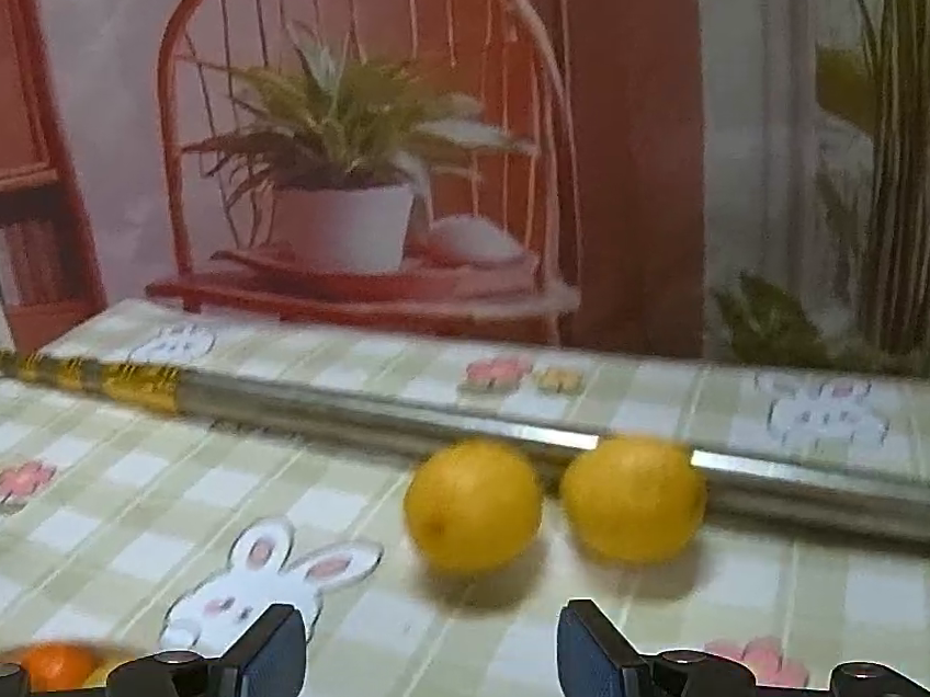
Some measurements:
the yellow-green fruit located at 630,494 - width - 61 millimeters
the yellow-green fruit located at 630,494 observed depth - 322 millimeters
